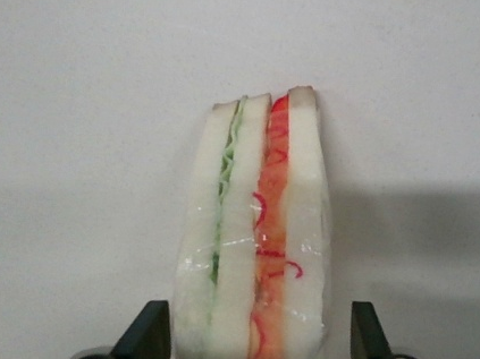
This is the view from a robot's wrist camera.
Input: What left-right and up-down translation of the end effector aligns it with the sandwich at [255, 296], leaving depth alone? (Unit: inches)
Output: left by 0.0 and up by 0.7
